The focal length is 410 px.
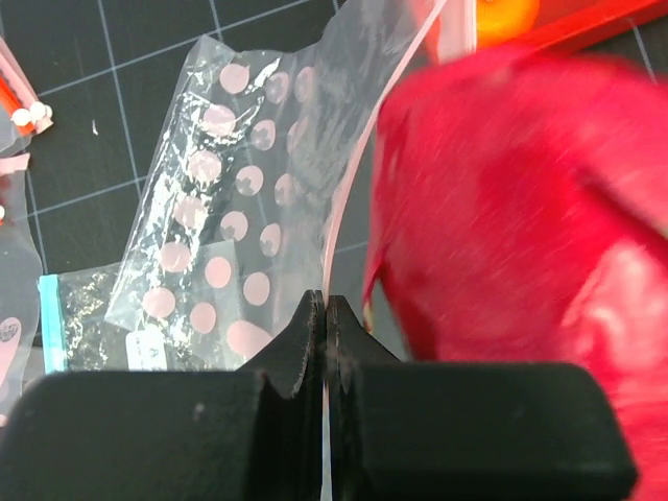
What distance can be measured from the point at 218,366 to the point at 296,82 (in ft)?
0.813

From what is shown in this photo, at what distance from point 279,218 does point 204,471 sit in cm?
32.2

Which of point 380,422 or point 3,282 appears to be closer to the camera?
point 380,422

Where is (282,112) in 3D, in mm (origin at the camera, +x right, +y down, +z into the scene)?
(-45, -121, 351)

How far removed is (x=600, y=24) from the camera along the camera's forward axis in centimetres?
23.5

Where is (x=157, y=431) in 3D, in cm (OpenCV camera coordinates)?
(-1.4, 1.4, 3.1)

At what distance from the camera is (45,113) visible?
0.367 metres

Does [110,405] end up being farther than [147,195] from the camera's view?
No

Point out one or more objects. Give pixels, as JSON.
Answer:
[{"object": "clear polka-dotted plastic bag", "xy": [214, 240]}]

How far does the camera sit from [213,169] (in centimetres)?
35.2

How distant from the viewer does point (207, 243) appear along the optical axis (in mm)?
349

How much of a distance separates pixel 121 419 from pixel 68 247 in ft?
1.309

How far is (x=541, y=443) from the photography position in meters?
0.031

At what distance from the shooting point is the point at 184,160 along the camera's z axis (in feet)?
1.155

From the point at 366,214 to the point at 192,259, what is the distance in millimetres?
152

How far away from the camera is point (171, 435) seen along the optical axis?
1.21 inches

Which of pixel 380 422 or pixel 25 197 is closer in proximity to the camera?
pixel 380 422

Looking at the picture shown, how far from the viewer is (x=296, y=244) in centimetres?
34.0
